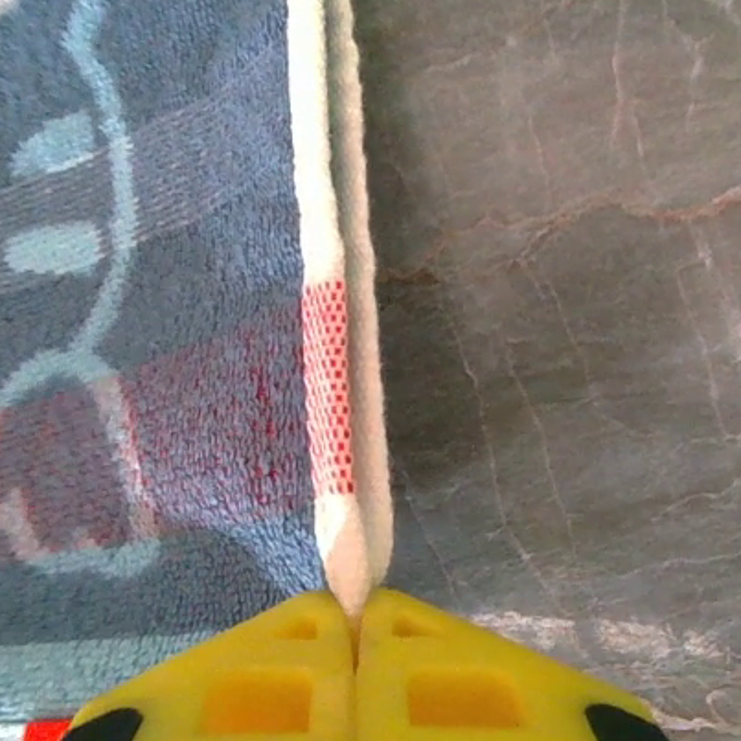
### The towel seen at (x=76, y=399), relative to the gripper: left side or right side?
Left.

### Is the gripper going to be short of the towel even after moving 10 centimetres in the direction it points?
No.

